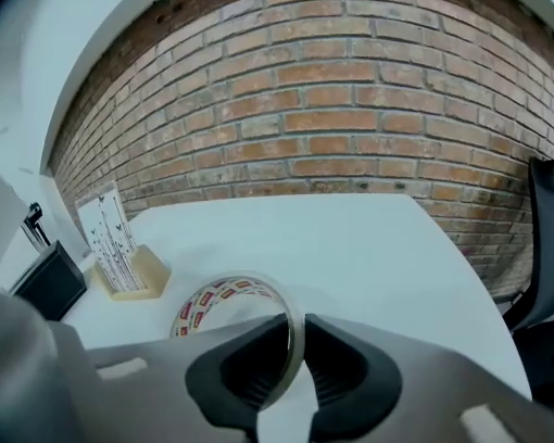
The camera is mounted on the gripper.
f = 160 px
- depth diff the point at (411, 156) - the point at (204, 266) (mm): 102
- distance from the point at (204, 266) to the point at (369, 128) (mm): 477
- distance from camera to the point at (188, 206) (mm): 477
